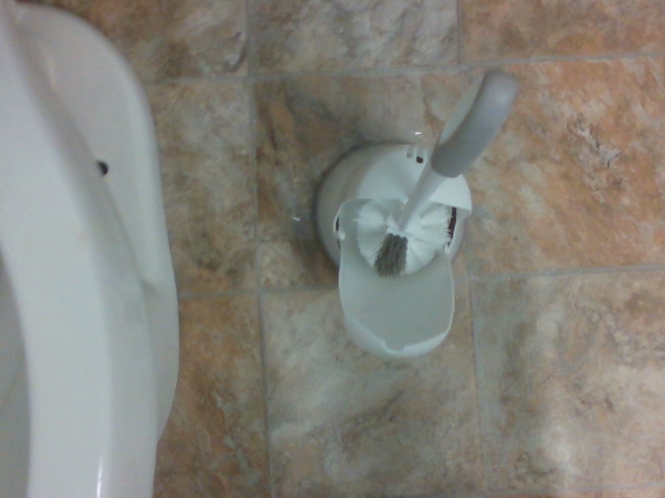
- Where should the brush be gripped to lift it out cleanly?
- By its grey handle, away from the bristles
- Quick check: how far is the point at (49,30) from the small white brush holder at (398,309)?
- 16.0 inches
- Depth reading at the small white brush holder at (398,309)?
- 24.9 inches
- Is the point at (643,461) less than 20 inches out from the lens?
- no
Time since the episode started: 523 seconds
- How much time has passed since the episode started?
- 523 seconds
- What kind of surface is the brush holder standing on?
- A brown and tan tile-patterned floor
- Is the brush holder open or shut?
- Open
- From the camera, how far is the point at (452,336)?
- 30.2 inches
